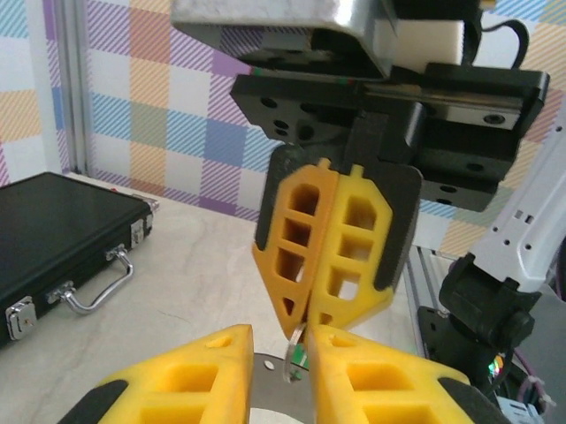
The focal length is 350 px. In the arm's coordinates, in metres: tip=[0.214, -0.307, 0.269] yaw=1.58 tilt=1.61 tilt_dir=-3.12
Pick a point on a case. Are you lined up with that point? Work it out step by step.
Case: at (53, 230)
Spot straight below the gripper: (280, 344)
Offset right in the picture ≈ -0.262 m
Offset up in the picture ≈ 0.319 m
Picture right, in the arm's axes = (cos(yaw), sin(yaw)) = (cos(1.58), sin(1.58)) = (-0.009, 1.000)
Picture up, in the arm's axes = (-sin(yaw), cos(yaw)) = (-1.000, -0.009)
Move = offset right * picture right + offset up * picture up = -0.262 * (-0.009, 1.000) + 0.319 * (-1.000, -0.009) = (-0.317, -0.265) m
New position = tip + move = (0.214, -0.307) + (-0.317, -0.265) = (-0.103, -0.572) m
Distance to move = sqrt((-0.317)^2 + (-0.265)^2) = 0.413 m
Lined up (within 0.02 m)? 0.413 >= 0.02, so no
